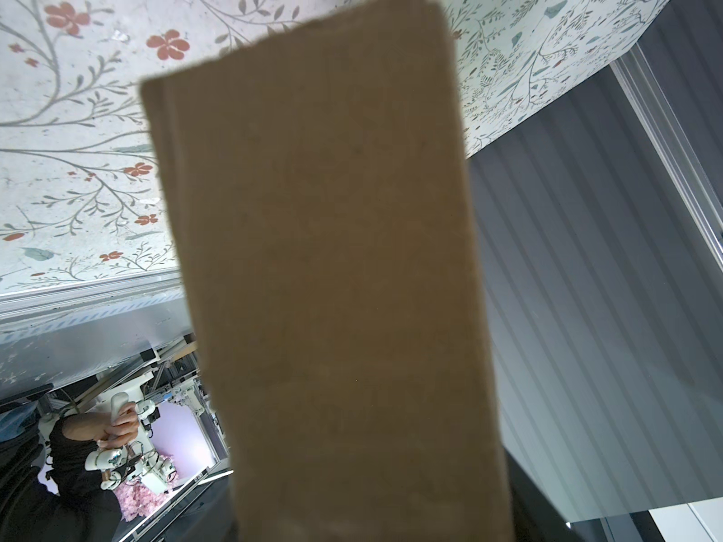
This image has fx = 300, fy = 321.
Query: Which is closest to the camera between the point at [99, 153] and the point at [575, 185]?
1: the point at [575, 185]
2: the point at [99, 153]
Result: 2: the point at [99, 153]
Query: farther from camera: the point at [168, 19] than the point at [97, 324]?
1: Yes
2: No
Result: 2: No
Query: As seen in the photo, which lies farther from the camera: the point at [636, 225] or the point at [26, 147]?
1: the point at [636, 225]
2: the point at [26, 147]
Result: 1: the point at [636, 225]
